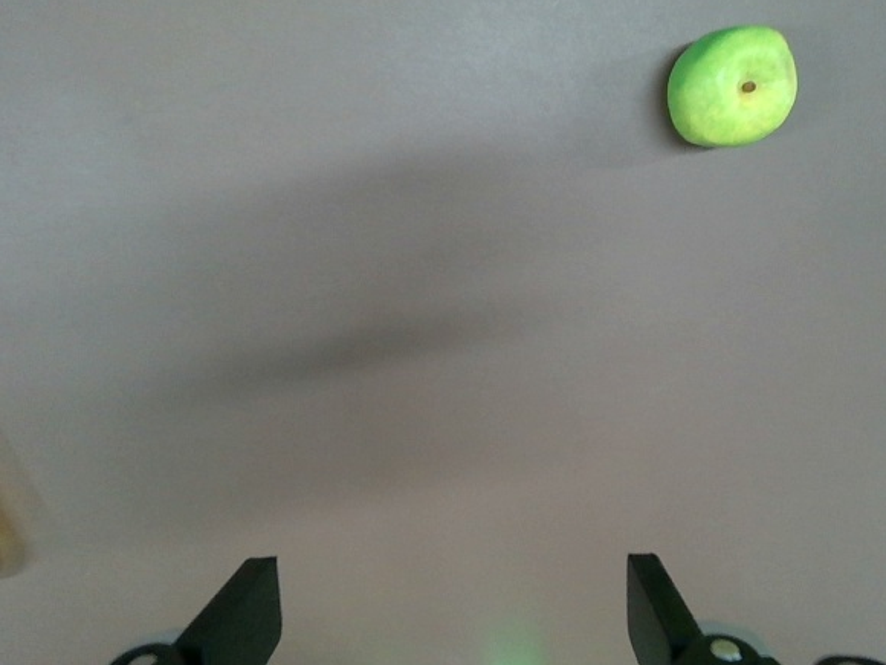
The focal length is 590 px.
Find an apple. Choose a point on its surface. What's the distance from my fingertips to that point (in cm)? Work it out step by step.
Where the fingertips would meet: pixel (453, 566), depth ~ 16.4 cm
Apple: pixel (734, 86), depth ~ 39.0 cm
Forward = object depth - fingertip depth = 39.0 - 16.4 = 22.6 cm
Right of the fingertips ~ 17.1 cm
Down from the fingertips ~ -23.5 cm
Straight-line distance = sqrt(forward**2 + right**2 + down**2) = sqrt(22.6**2 + 17.1**2 + (-23.5)**2) = 36.8 cm
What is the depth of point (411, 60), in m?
0.429
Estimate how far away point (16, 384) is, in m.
0.508
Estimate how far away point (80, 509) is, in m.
0.560
